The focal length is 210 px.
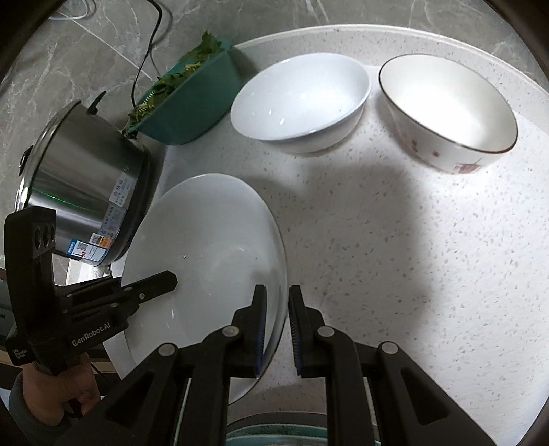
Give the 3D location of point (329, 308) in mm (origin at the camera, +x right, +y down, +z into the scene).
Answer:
(39, 51, 142)

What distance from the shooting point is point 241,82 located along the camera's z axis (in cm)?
27.6

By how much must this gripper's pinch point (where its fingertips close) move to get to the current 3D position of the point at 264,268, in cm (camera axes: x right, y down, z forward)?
(-0.9, -1.2, 3.5)

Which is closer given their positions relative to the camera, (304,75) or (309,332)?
(309,332)

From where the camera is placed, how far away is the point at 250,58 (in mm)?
244

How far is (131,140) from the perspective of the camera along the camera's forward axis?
25.5cm

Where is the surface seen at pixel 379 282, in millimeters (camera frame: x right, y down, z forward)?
(73, 32, 132)

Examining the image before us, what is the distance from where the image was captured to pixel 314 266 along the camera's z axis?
0.155m

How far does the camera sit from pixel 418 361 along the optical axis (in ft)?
0.337

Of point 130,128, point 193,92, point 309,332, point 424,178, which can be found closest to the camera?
point 309,332

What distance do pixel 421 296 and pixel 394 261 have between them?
3.3 cm

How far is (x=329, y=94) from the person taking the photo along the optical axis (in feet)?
0.579

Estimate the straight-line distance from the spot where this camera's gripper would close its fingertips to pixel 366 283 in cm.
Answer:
6.4

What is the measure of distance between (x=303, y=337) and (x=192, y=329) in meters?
0.133

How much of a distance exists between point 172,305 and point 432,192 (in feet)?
0.795

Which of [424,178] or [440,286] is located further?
[424,178]

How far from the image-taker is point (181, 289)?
0.584ft

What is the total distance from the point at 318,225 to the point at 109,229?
26.8 cm

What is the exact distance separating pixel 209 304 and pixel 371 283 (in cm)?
13.4

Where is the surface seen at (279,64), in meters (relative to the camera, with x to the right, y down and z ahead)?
(0.004, -0.171, 0.156)

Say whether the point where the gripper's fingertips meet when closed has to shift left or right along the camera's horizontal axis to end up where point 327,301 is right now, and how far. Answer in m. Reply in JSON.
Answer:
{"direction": "right", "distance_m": 0.037}

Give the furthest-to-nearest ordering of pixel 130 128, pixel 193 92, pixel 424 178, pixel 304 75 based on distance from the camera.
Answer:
1. pixel 130 128
2. pixel 193 92
3. pixel 304 75
4. pixel 424 178

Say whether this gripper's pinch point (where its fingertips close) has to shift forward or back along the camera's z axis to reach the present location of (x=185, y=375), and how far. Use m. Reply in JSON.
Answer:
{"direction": "back", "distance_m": 0.068}

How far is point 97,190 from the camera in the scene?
195 millimetres

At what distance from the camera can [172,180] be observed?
26.8 cm

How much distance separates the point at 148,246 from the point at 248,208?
10.4cm

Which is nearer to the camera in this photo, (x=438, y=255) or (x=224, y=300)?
(x=438, y=255)
